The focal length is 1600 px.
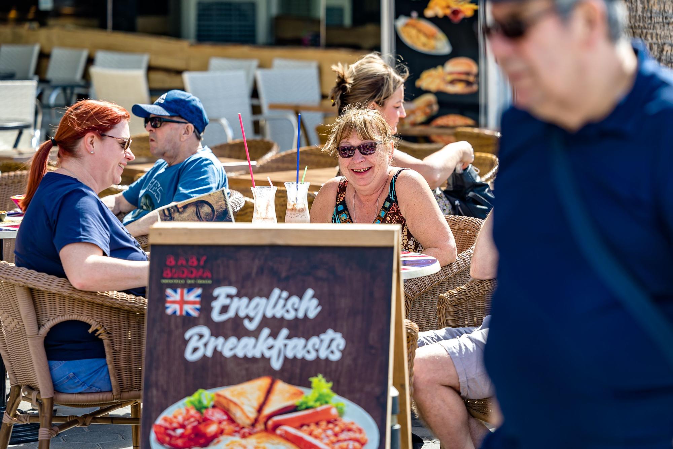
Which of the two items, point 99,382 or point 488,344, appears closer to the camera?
point 488,344

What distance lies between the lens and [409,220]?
587 centimetres

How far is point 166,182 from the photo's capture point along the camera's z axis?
24.1ft

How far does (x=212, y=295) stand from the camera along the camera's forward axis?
3615mm

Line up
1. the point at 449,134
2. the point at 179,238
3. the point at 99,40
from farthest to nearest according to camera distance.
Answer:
the point at 99,40, the point at 449,134, the point at 179,238

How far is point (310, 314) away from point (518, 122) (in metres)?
1.28

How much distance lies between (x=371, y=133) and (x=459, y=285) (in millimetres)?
676

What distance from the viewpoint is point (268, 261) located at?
3584mm

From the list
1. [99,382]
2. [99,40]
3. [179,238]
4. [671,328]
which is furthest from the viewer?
[99,40]

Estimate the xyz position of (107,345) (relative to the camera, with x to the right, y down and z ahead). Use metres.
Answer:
(-0.67, 0.35, 4.70)

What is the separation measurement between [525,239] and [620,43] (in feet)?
1.01

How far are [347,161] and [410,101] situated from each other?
9.38m

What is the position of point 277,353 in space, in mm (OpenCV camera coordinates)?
(-133, 292, 3615)

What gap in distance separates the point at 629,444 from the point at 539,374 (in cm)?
16

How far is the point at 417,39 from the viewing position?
48.3ft

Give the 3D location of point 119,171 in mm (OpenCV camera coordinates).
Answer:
(-715, -173, 5277)

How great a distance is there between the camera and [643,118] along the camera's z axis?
2088 millimetres

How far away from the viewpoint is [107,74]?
661 inches

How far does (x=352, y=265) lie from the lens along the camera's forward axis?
356 centimetres

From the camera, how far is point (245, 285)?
3600mm

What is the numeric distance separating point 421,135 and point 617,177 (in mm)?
13618

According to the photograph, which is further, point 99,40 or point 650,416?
point 99,40

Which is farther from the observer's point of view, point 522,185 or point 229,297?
point 229,297
